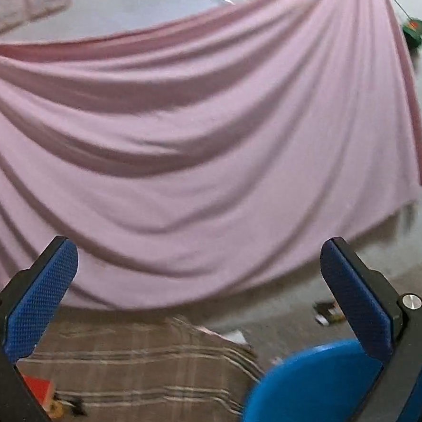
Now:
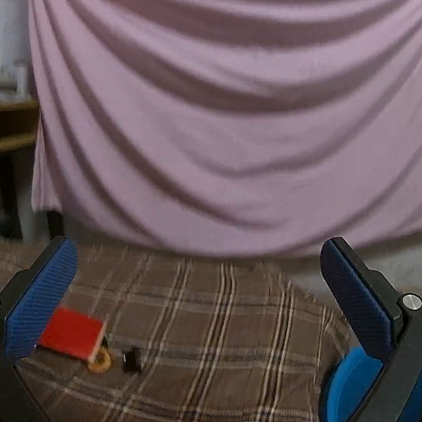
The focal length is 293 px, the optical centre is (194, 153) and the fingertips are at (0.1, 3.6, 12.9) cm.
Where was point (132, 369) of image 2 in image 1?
[79, 413]
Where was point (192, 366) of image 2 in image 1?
[119, 405]
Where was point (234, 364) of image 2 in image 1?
[149, 401]
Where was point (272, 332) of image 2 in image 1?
[178, 373]
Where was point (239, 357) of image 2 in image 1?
[153, 395]
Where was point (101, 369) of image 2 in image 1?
[56, 415]
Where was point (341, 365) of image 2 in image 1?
[256, 388]
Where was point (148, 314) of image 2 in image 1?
[84, 372]
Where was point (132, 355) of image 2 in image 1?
[77, 403]
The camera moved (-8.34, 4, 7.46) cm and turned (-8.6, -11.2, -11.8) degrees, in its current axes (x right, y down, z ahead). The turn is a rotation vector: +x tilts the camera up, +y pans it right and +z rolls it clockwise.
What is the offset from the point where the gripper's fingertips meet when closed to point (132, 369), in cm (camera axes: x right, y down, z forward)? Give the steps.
Same point in image 1: (79, 413)
Lens distortion: too large to triangulate
Depth ~ 19.6 cm
Right of the camera ~ -5.3 cm
Down from the camera ~ 18.6 cm
From the fingertips = (right, down, depth) - fingertips = (-5.3, 18.6, 19.6) - (0.1, 3.6, 12.9) = (-5.4, 15.0, 6.7) cm
Between the fingers? no
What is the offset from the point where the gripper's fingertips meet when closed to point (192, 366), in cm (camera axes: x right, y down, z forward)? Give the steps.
Same point in image 1: (119, 405)
Lens distortion: too large to triangulate
Depth ~ 20.2 cm
Right of the camera ~ -0.2 cm
Down from the camera ~ 18.2 cm
From the fingertips = (right, down, depth) - fingertips = (-0.2, 18.2, 20.2) - (0.1, 3.6, 12.9) = (-0.3, 14.6, 7.3) cm
Between the fingers? no
